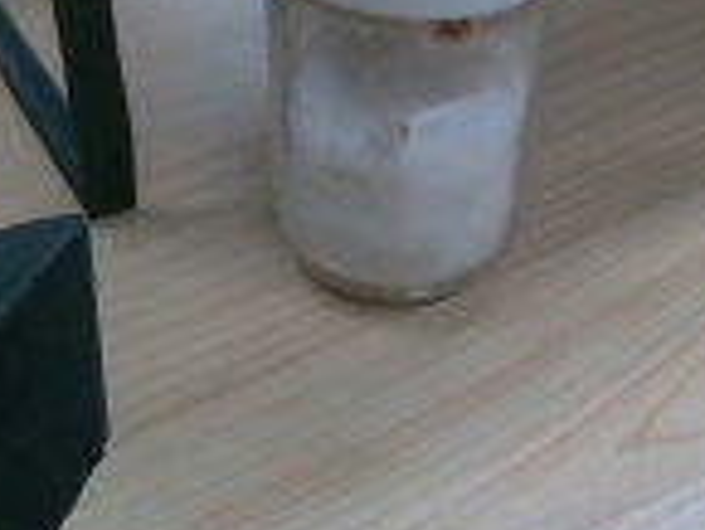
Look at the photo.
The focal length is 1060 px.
What's the depth of pixel [697, 425] in this frame? Roughly is fine.
It's roughly 9 in from the lens.
Does the gap between the lens and pixel [585, 260] exceed 19 in? True or false?
False
Quick check: how far is pixel [138, 230] from pixel [585, 260]? Roughly is fine.
Around 5 in.
